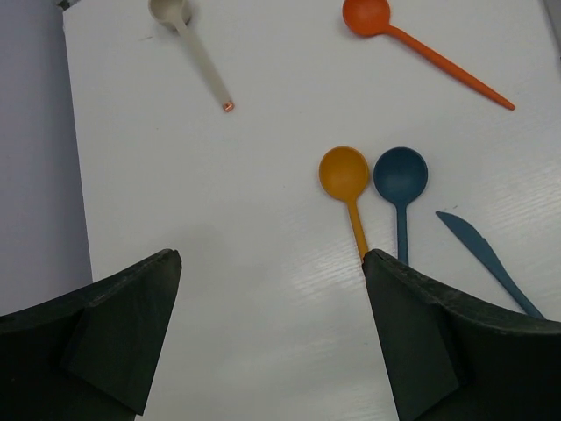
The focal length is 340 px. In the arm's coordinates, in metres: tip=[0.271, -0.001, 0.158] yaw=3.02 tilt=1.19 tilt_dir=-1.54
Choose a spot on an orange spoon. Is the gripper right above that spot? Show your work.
Orange spoon: pixel (365, 17)
Where the gripper would land: (340, 280)
Gap right in the picture ≈ 0.039 m
Gap up in the picture ≈ 0.238 m
Picture right, in the arm's axes = (cos(yaw), sin(yaw)) = (cos(3.02), sin(3.02)) = (-0.993, 0.121)
Picture up, in the arm's axes = (-sin(yaw), cos(yaw)) = (-0.121, -0.993)
Move = gap right × picture right + gap up × picture up = 0.039 × (-0.993, 0.121) + 0.238 × (-0.121, -0.993) = (-0.068, -0.232) m
New position = tip + move = (0.271, -0.001) + (-0.068, -0.232) = (0.203, -0.233) m
Length of the move = √((-0.068)² + (-0.232)²) = 0.242 m
Lined up (within 0.02 m)? 0.242 ≥ 0.02, so no
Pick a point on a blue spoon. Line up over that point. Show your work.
Blue spoon: pixel (400, 170)
Where the gripper would land: (340, 280)
Gap right in the picture ≈ 0.055 m
Gap up in the picture ≈ 0.084 m
Picture right, in the arm's axes = (cos(yaw), sin(yaw)) = (cos(3.02), sin(3.02)) = (-0.993, 0.121)
Picture up, in the arm's axes = (-sin(yaw), cos(yaw)) = (-0.121, -0.993)
Move = gap right × picture right + gap up × picture up = 0.055 × (-0.993, 0.121) + 0.084 × (-0.121, -0.993) = (-0.065, -0.077) m
New position = tip + move = (0.271, -0.001) + (-0.065, -0.077) = (0.206, -0.078) m
Length of the move = √((-0.065)² + (-0.077)²) = 0.101 m
Lined up already (within 0.02 m)? 0.101 ≥ 0.02, so no
